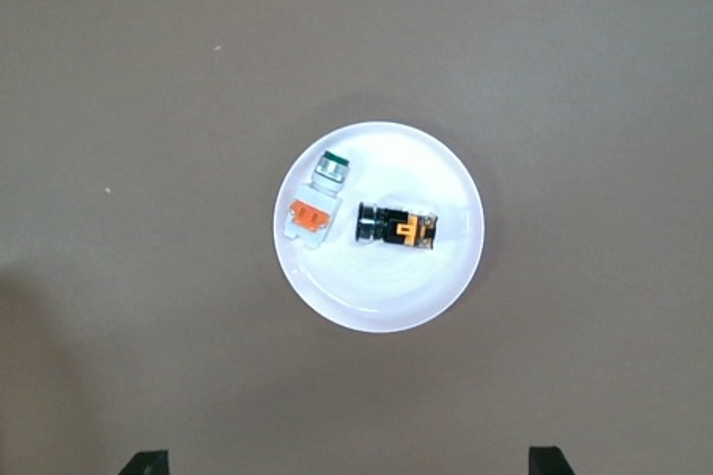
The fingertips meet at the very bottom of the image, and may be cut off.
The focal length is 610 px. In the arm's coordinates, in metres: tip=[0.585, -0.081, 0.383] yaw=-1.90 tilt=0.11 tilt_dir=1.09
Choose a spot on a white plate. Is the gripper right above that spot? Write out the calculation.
White plate: pixel (376, 287)
Where the gripper would land: (420, 261)
Offset right in the image: about -0.040 m
Offset up in the image: about -0.023 m
Image right, in the arm's axes = (cos(yaw), sin(yaw)) = (cos(-1.90), sin(-1.90)) = (-0.323, -0.946)
Image up, in the arm's axes = (-sin(yaw), cos(yaw)) = (0.946, -0.323)
Move = offset right * image right + offset up * image up = -0.040 * (-0.323, -0.946) + (-0.023) * (0.946, -0.323) = (-0.009, 0.045) m
Target = tip + move = (0.585, -0.081) + (-0.009, 0.045) = (0.576, -0.036) m
Distance to move = sqrt((-0.009)^2 + 0.045^2) = 0.046 m
Lined up (within 0.02 m)? 0.046 >= 0.02, so no
